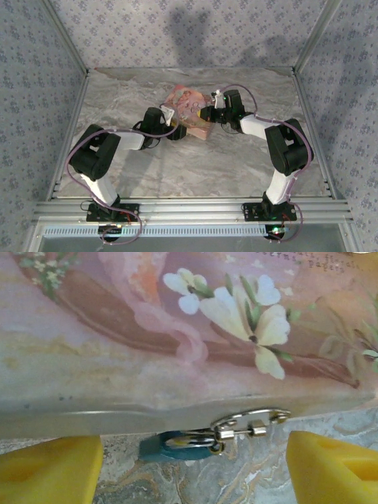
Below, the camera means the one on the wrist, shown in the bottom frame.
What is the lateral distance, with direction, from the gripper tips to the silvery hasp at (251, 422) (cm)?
1.5 centimetres right
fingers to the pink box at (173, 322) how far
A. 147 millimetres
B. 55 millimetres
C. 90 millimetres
B
